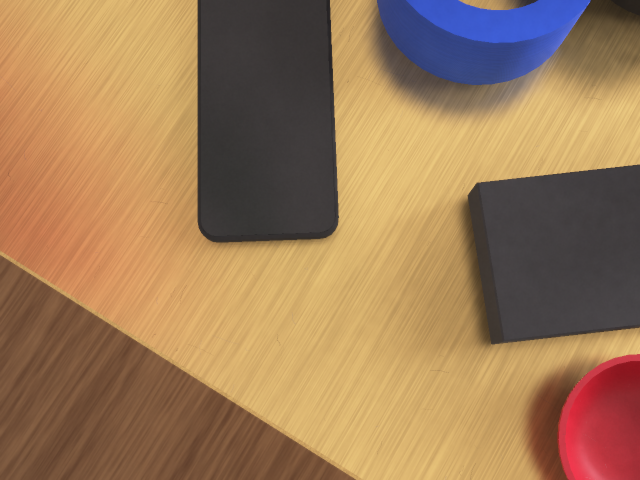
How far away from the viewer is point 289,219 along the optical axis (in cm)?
36.0

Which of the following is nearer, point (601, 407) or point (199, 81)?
point (601, 407)

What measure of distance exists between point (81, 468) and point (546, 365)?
0.794 meters

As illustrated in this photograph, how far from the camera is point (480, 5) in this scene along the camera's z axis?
391 millimetres

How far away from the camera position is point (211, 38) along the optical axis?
38.0 cm

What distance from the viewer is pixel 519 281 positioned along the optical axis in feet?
1.099

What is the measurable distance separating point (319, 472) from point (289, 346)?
66.0 centimetres

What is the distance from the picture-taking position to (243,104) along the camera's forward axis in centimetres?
37.2

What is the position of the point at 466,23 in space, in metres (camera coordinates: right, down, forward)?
(0.070, -0.103, 0.337)

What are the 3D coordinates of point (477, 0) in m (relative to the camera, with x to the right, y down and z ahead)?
(0.087, -0.132, 0.392)

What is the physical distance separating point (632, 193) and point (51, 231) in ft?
0.959

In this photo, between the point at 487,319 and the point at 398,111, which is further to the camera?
the point at 398,111

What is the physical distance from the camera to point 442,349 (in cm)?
35.4

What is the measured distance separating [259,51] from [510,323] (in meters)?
0.191

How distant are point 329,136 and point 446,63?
0.233 feet

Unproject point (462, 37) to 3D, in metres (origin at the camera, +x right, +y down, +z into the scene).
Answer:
(0.068, -0.096, 0.336)

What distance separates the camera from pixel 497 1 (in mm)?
391

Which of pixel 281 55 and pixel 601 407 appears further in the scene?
pixel 281 55

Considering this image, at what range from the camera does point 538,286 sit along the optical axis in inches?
13.17

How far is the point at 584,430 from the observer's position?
0.341m

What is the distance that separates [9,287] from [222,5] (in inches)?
30.31
